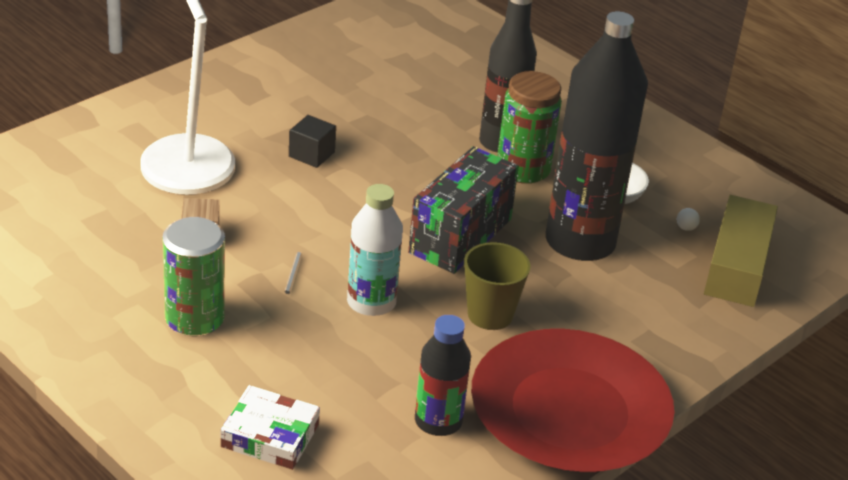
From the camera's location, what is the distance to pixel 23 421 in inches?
103.91

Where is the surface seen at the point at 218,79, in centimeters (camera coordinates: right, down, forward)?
(-28.0, -21.8, 217.0)

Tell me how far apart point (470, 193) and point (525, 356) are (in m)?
0.22

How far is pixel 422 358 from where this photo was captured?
1628 mm

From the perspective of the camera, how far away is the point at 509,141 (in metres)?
2.00

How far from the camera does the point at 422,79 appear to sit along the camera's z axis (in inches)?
87.06

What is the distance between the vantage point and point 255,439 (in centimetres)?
161.1

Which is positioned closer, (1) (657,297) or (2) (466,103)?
(1) (657,297)

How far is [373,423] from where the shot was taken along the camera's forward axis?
1.68m

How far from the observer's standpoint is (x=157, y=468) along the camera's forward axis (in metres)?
1.60

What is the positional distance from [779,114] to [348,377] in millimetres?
1860

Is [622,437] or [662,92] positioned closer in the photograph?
[622,437]

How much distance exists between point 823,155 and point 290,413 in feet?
6.40

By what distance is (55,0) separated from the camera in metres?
3.70

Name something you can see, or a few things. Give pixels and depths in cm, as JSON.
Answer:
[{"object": "box", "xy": [270, 427], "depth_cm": 162.6}, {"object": "bottle", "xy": [443, 378], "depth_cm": 162.1}]

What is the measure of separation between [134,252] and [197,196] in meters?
0.13

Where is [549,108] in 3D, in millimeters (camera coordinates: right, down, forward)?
(155, -162, 1970)

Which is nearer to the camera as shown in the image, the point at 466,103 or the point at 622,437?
the point at 622,437
